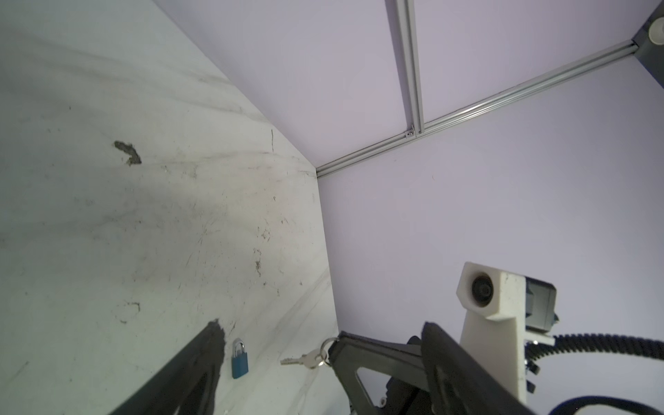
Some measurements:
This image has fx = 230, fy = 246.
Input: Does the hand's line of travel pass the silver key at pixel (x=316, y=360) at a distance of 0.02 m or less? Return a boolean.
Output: False
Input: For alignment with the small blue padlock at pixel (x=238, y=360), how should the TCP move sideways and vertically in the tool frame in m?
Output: Shift 0.121 m to the left and 0.247 m down.
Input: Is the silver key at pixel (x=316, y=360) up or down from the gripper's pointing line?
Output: For pointing at the silver key at pixel (x=316, y=360), the required vertical shift in the tool frame is down.
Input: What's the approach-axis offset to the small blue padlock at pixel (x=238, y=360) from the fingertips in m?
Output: I'd say 0.144 m.
